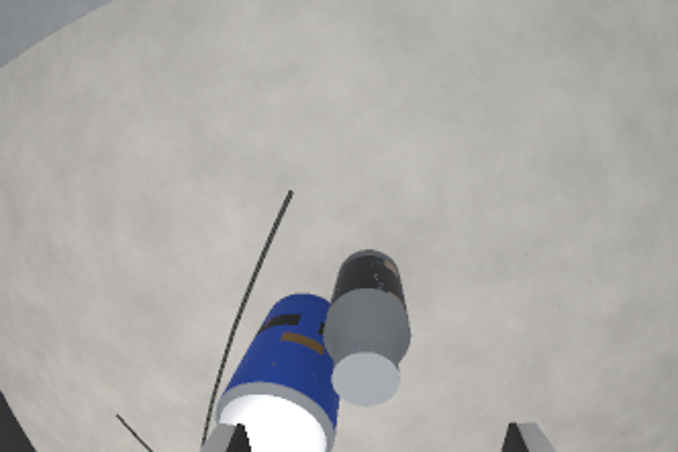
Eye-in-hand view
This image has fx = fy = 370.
> Which ways, and how much each, should the gripper shift so its fingertips land on the surface at x=393, y=127?
Right 1.2 cm, then up 9.2 cm, then forward 18.2 cm
> Which ways, and how much each, should the gripper shift so its fingertips land on the surface at x=80, y=80?
Left 25.6 cm, then up 16.2 cm, then forward 18.2 cm
> is it lined up with the can within 2.2 cm or not
Answer yes or no.
No
> Is the target, the surface at x=76, y=350, left or right of where the fingers are?
Left
> What's the horizontal offset of the bottle from the tool tip in this view?
Left 0.5 cm
> what's the forward distance to the can from the fingertips along the gripper's pointing direction
6.2 cm
> The bottle: still ahead of the fingertips after they advance 4 cm in the direction they face? Answer yes or no.
Yes
